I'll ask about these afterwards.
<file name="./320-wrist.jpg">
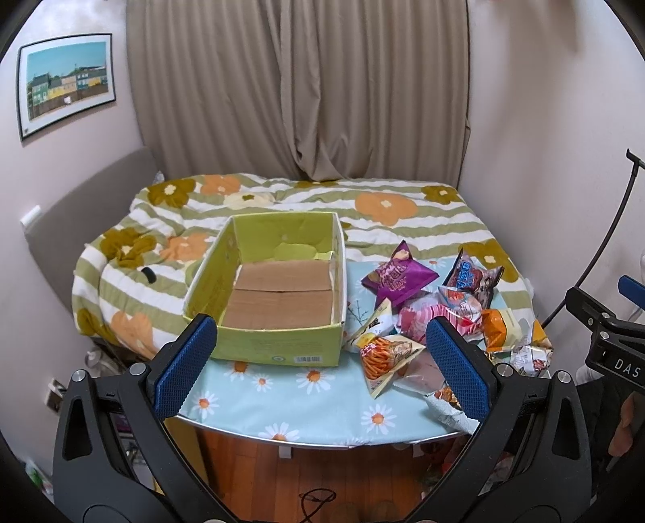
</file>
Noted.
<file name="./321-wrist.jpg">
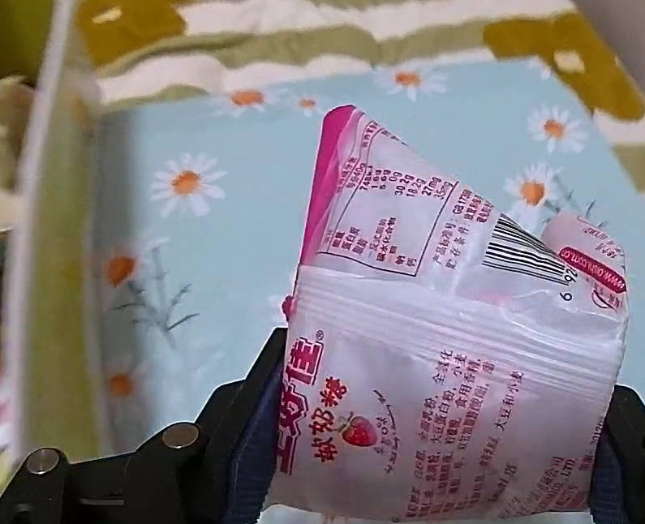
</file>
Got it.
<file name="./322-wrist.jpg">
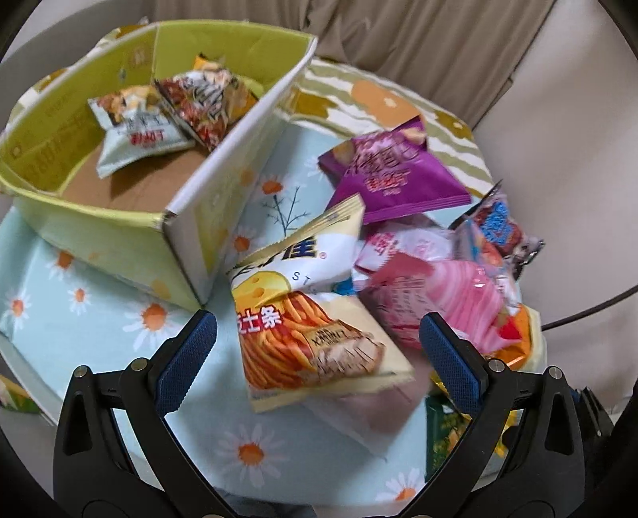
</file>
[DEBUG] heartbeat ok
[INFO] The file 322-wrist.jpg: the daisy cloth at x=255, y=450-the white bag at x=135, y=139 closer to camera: the daisy cloth
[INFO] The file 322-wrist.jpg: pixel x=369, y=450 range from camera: 14 cm
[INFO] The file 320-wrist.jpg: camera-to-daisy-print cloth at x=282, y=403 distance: 33 cm
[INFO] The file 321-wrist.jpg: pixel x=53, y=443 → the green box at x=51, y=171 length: 12 cm
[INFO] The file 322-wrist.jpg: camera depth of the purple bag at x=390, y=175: 20 cm
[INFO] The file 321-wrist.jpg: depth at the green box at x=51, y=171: 20 cm
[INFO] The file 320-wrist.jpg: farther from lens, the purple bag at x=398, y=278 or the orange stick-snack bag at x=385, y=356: the purple bag
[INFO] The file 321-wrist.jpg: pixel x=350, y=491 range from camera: 10 cm
